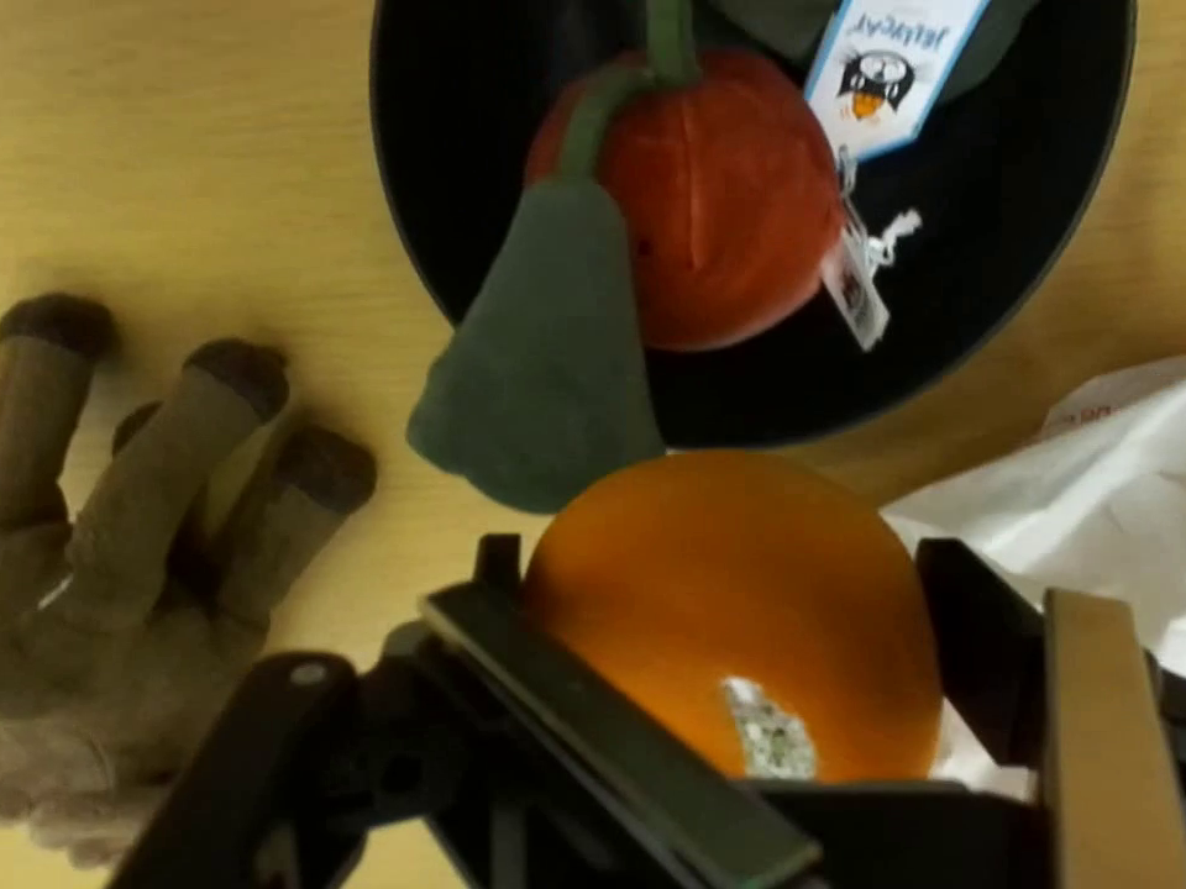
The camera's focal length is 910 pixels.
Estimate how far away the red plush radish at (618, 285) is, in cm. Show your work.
Actual span ≈ 12.4 cm
Endpoints: (470, 481), (779, 74)
Apparent span = √((779 − 470)² + (481 − 74)²) = 511 px
Distance from the camera = focal length × actual span / apparent span = 910 × 12.4 / 511 = 22.1 cm
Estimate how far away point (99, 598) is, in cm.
25.6
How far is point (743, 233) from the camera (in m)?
0.215
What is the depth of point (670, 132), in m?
0.209
